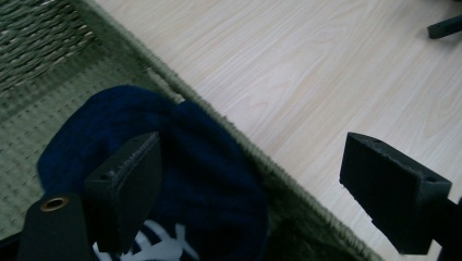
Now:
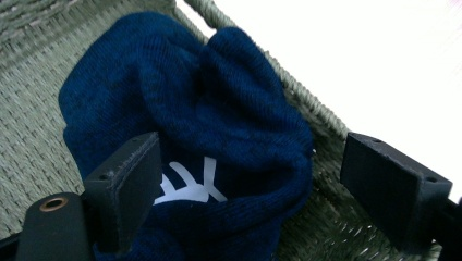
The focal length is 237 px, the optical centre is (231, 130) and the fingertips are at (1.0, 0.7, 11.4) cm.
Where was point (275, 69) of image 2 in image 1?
[231, 133]
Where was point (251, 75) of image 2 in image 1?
[208, 142]
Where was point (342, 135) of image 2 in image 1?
[293, 191]
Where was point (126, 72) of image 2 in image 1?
[97, 147]
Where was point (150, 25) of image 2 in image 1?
[119, 101]
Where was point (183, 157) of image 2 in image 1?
[155, 216]
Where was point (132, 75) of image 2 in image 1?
[101, 150]
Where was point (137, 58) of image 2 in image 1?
[106, 134]
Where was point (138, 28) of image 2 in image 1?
[108, 105]
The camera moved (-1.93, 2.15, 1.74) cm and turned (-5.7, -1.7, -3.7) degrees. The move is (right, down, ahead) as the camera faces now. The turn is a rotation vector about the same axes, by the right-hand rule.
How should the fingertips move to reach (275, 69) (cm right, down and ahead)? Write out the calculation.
Same point in image 1: (231, 133)
Lens distortion: small
With the camera's turn undone = (231, 133) rotated by (5.7, 1.7, 3.7) degrees = (239, 110)
Disparity in y = 110 − 69 = 41 px
Pixels from centre = 110 − 130 = -20 px
Depth = (focal length × move down − pixels from centre × move ahead) / disparity = (237 × 2.15 − (-20) × 1.74) / 41 = (509.55 − (-34.8)) / 41 = 544.35 / 41 = 13.3 cm
Right of the camera = (x − centre x) × depth / focal length = (275 − 231) × 13.3 / 237 = 2.5 cm
Down from the camera = (y − centre y) × depth / focal length = (69 − 130) × 13.3 / 237 = -3.4 cm
Offset = (right, down, depth) − fingertips = (2.5, -3.4, 13.3) − (1.0, 0.7, 11.4) = (1.5, -4.1, 1.9) cm
Between the fingers? no
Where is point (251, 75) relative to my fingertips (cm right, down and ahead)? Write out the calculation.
Same point in image 1: (208, 142)
Lens distortion: small
With the camera's turn undone = (208, 142) rotated by (5.7, 1.7, 3.7) degrees = (215, 117)
Disparity in y = 117 − 75 = 42 px
Pixels from centre = 117 − 130 = -13 px
Depth = (focal length × move down − pixels from centre × move ahead) / disparity = (237 × 2.15 − (-13) × 1.74) / 42 = (509.55 − (-22.62)) / 42 = 532.17 / 42 = 12.7 cm
Right of the camera = (x − centre x) × depth / focal length = (251 − 231) × 12.7 / 237 = 1.1 cm
Down from the camera = (y − centre y) × depth / focal length = (75 − 130) × 12.7 / 237 = -2.9 cm
Offset = (right, down, depth) − fingertips = (1.1, -2.9, 12.7) − (1.0, 0.7, 11.4) = (0.1, -3.6, 1.3) cm
Between the fingers? no
